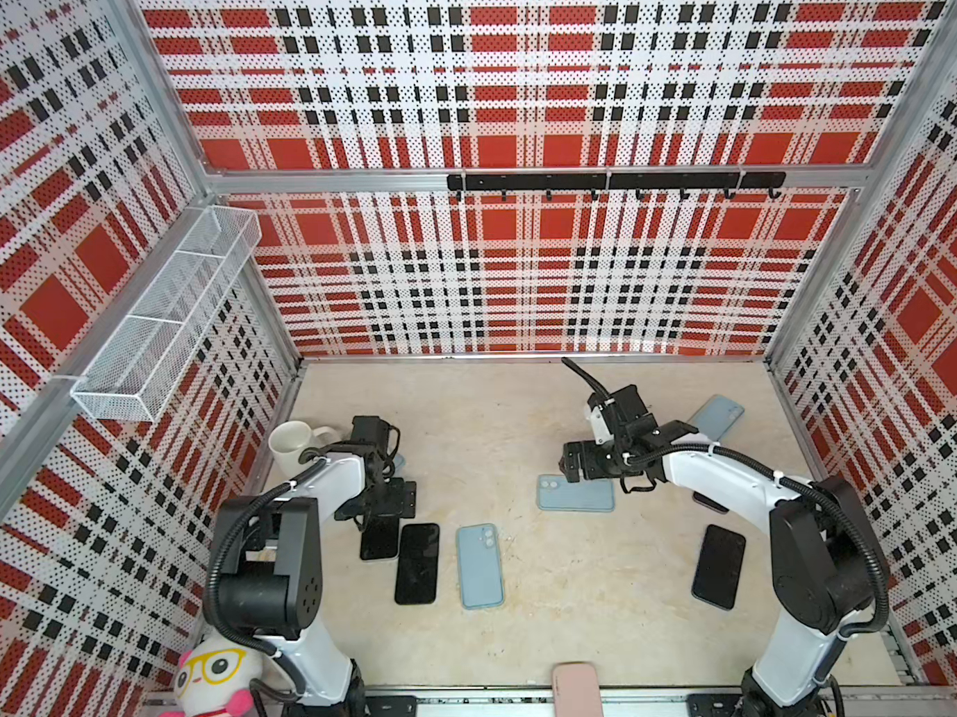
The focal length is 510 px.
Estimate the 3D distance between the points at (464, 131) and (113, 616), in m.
0.915
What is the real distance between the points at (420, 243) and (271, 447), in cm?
49.8
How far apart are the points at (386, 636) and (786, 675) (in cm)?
57.9
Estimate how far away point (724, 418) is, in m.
1.121
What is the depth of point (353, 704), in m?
0.666
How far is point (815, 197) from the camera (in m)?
0.955
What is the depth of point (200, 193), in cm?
90.7
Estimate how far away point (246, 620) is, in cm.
47.7
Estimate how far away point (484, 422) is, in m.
1.116
